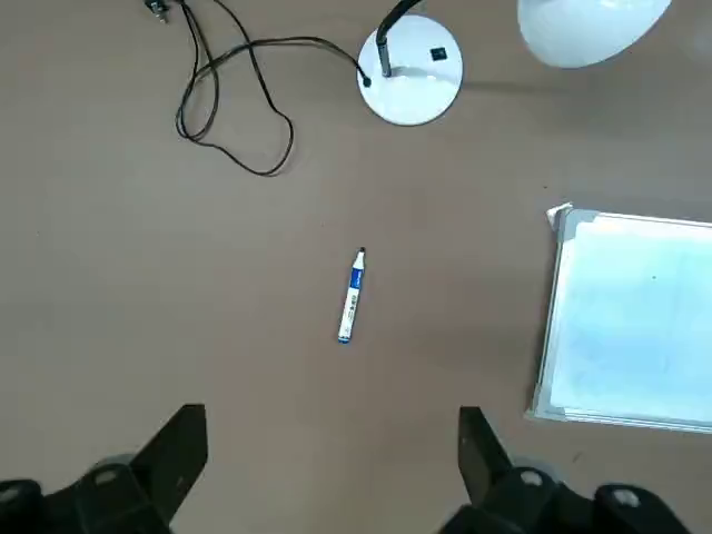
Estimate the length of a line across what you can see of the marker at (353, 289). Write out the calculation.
Physical size ≈ 13.7 cm
Opposite edges: (342, 343), (362, 247)
Size in pixels = √((362 − 342)² + (343 − 247)²) = 98 px
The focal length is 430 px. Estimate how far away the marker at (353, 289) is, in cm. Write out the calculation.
Depth = focal length × physical size / size in pixels = 430 × 13.7 / 98 = 60.1 cm
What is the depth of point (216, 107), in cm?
59.4
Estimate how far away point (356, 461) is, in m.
0.633
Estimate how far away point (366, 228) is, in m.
0.603
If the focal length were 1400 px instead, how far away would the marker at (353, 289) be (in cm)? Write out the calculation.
Depth = focal length × physical size / size in pixels = 1400 × 13.7 / 98 = 195.7 cm
